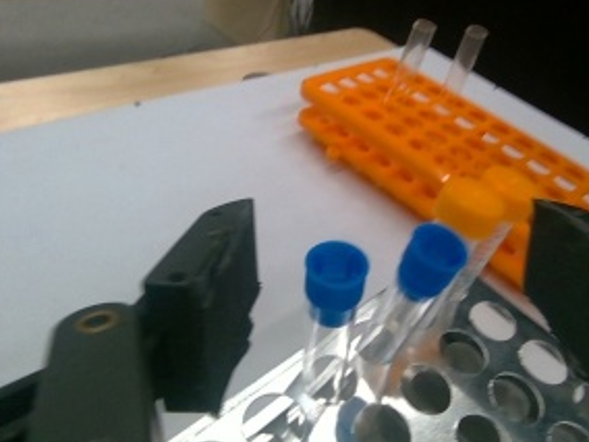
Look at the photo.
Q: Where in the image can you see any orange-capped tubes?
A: (x=471, y=204)
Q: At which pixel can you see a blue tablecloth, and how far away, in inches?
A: No blue tablecloth in this image
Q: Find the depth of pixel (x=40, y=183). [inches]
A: About 11.8 inches
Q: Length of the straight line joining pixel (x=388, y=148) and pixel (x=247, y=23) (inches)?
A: About 73.1 inches
